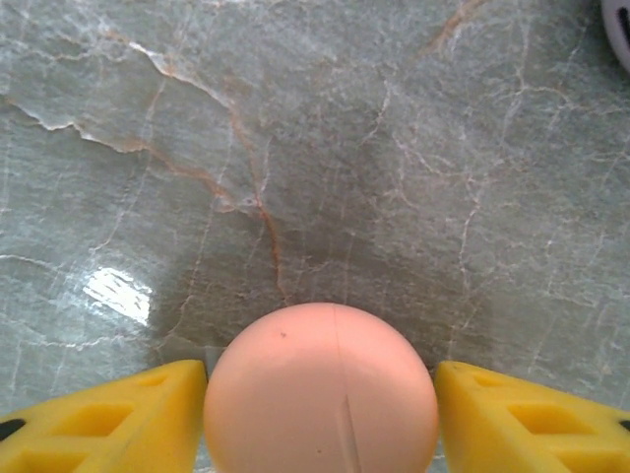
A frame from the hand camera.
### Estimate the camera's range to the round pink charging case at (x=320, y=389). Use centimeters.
About 7.2 cm

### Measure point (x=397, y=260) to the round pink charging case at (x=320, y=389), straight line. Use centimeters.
About 3.3 cm

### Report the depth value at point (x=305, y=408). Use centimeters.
About 7.2 cm

